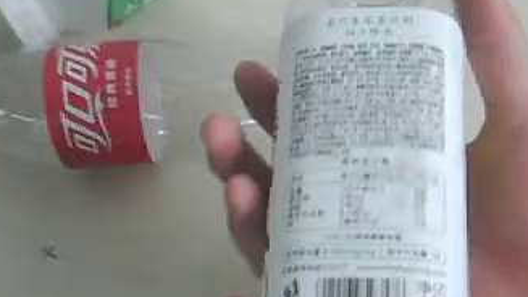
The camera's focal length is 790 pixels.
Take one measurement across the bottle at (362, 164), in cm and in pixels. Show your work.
Real span ≈ 5.2 cm
Edges: (273, 164), (464, 164)
Span in pixels = 464 − 273 = 191 px
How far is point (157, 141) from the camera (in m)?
0.393
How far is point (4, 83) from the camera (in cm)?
40.0
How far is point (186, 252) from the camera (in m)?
0.418
